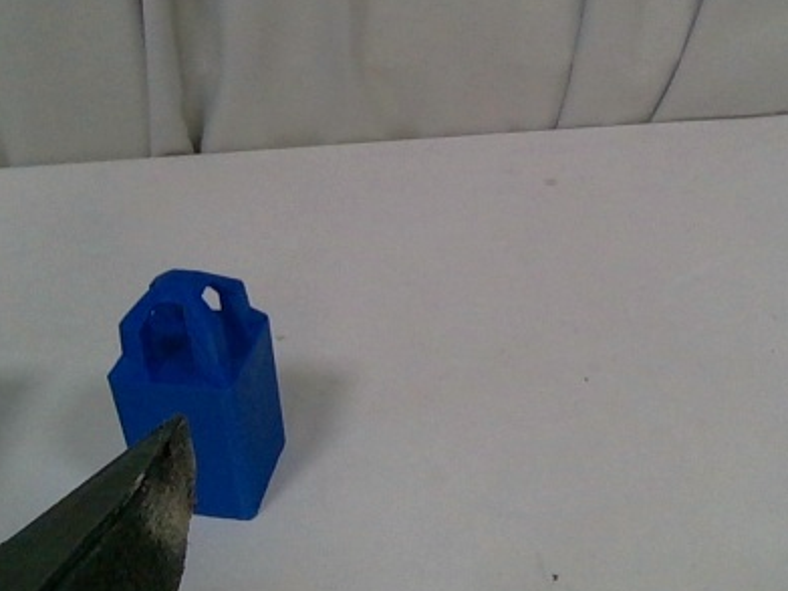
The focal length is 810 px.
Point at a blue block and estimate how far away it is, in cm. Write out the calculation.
Position in the image: (200, 408)
Endpoints: (116, 406), (276, 386)
Size in the image = √((276 − 116)² + (406 − 386)²) = 161 px
Actual size ≈ 5.9 cm
Distance = focal length × actual size ÷ size in the image = 810 × 5.9 ÷ 161 = 29.7 cm
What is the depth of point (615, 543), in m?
0.301
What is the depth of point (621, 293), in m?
0.453
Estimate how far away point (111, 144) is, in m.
0.580
